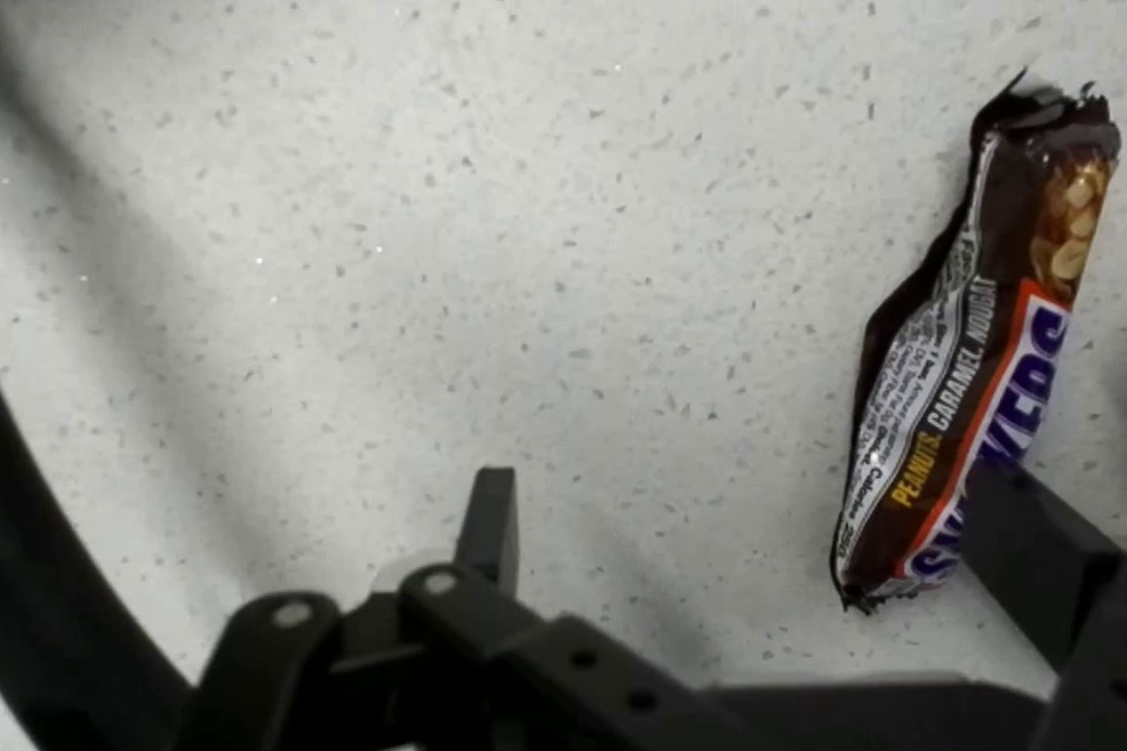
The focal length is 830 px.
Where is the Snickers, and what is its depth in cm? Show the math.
Pixel: (954, 366)
Edge pixels: (889, 600), (1038, 87)
Size in pixels = sqrt((1038 - 889)**2 + (600 - 87)**2) = 534 px
Actual size ~ 11.9 cm
Depth = focal length * actual size / size in pixels = 830 * 11.9 / 534 = 18.5 cm
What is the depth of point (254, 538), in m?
0.252
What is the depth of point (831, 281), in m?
0.202
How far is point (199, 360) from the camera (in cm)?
23.0
